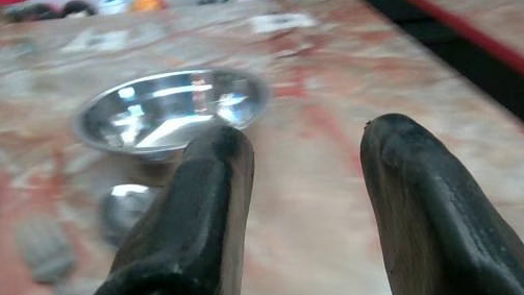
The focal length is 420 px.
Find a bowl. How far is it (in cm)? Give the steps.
Position in the image: (173, 108)
Opposite edges: (87, 141), (260, 83)
Size in pixels = √((260 - 87)² + (141 - 83)²) = 182 px
Physical size ≈ 15.1 cm
Distance from the camera = focal length × physical size / size in pixels = 420 × 15.1 / 182 = 34.8 cm
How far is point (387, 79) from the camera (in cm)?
49.9
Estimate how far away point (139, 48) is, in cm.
69.8
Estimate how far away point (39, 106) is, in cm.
50.1
